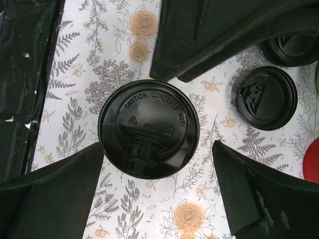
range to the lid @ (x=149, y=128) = 163 millimeters
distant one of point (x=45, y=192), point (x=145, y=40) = Point (x=145, y=40)
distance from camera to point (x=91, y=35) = 275 millimeters
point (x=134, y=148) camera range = 163 millimeters
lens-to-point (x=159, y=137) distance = 164 millimeters
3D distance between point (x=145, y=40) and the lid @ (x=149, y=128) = 171 millimeters
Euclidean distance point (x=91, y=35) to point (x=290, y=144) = 338 millimeters
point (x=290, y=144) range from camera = 299 millimeters
